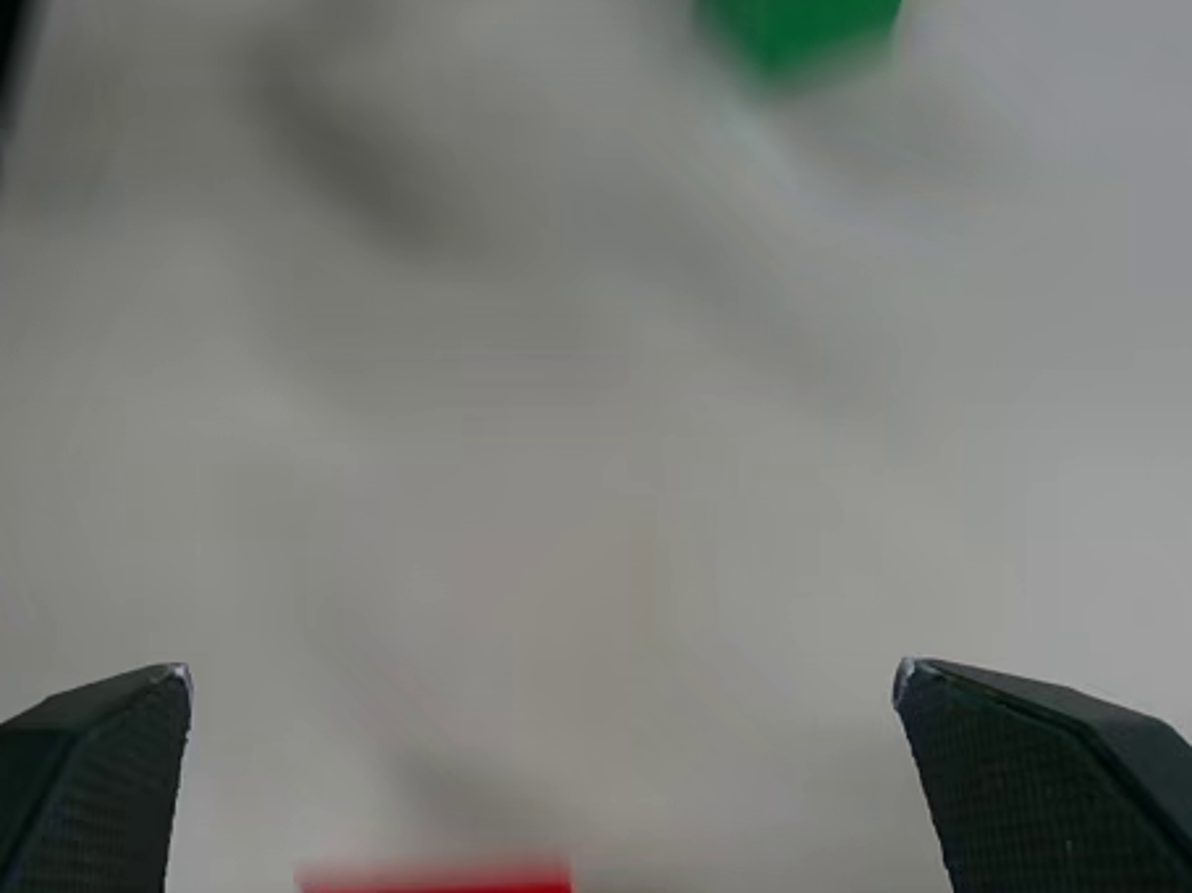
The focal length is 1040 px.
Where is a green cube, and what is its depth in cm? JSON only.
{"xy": [789, 14], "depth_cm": 19.3}
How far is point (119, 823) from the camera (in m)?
0.083
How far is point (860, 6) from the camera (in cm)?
19.5
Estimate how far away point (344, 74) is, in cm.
21.5
